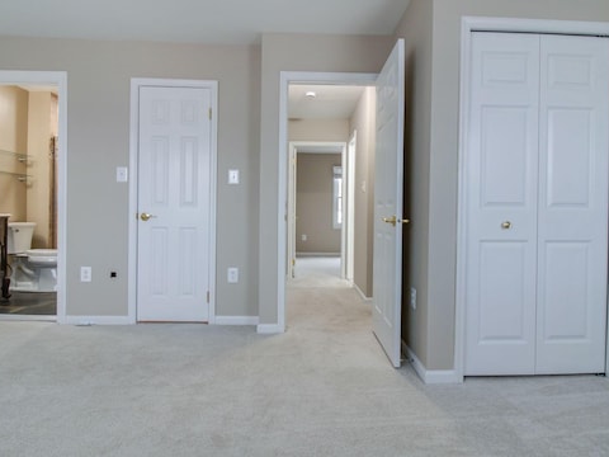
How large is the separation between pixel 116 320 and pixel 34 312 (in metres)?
0.97

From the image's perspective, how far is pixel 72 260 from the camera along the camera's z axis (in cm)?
380

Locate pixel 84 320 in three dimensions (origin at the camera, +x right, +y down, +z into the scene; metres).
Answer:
(-1.83, 0.76, 3.79)

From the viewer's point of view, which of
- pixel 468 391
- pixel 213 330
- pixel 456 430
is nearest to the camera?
pixel 456 430

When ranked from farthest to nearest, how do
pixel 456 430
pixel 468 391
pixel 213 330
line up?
pixel 213 330 → pixel 468 391 → pixel 456 430

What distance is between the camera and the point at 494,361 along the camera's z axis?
2.54m

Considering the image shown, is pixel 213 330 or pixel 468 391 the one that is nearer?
pixel 468 391

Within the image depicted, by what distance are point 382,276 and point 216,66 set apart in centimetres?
223

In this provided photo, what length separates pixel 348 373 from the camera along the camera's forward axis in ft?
8.70

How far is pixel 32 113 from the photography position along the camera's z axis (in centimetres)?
557

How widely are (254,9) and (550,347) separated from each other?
286 centimetres

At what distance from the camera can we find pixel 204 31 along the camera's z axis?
3.52 meters

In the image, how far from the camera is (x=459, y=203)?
2485mm

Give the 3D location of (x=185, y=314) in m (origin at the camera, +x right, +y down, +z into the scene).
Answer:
(-1.01, 0.73, 3.88)

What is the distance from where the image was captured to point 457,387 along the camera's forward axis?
2433mm

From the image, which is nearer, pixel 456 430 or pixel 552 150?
pixel 456 430

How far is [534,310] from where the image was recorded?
255 cm

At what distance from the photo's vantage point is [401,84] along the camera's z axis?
2.68 metres

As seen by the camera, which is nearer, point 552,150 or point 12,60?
point 552,150

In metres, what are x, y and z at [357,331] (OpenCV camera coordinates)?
(0.42, 0.83, 3.60)

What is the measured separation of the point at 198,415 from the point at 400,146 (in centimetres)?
182

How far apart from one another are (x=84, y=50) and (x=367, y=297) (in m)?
3.58

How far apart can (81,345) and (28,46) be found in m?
2.50
